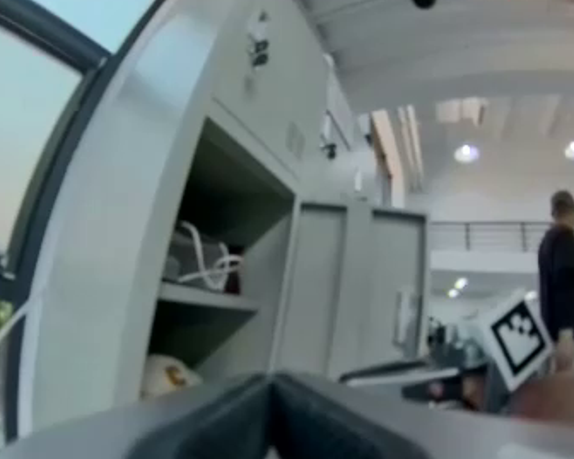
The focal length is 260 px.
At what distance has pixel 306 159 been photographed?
522 mm

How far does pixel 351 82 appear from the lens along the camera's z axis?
175.1 centimetres

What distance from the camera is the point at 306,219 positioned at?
1.594 feet

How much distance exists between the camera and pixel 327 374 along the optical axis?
0.385 meters

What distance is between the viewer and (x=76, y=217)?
0.380 m

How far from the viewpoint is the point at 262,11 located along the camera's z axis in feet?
1.322

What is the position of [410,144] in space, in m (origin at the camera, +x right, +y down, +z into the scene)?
(2.615, -1.817, 5.118)

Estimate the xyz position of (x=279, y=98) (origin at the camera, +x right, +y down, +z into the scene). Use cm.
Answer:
(-1.1, -23.8, 44.0)

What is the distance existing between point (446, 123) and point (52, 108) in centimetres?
586.9

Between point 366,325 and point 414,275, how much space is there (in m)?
0.121

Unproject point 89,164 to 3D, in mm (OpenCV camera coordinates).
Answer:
(-392, -137, 429)

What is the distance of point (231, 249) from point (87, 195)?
0.996ft

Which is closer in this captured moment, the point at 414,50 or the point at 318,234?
the point at 318,234

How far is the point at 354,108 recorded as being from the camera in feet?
5.922

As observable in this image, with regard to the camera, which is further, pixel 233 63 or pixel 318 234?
pixel 318 234

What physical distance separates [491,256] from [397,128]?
350.5cm

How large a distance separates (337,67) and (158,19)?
4.518 feet

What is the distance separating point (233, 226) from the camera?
570 millimetres

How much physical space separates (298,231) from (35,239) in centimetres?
73.3

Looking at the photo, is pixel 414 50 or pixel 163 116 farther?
pixel 414 50

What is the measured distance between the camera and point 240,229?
0.559m

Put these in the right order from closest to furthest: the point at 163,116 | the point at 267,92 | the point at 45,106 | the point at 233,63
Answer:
the point at 163,116, the point at 233,63, the point at 267,92, the point at 45,106

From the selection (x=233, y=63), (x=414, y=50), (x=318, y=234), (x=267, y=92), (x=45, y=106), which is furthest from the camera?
(x=414, y=50)
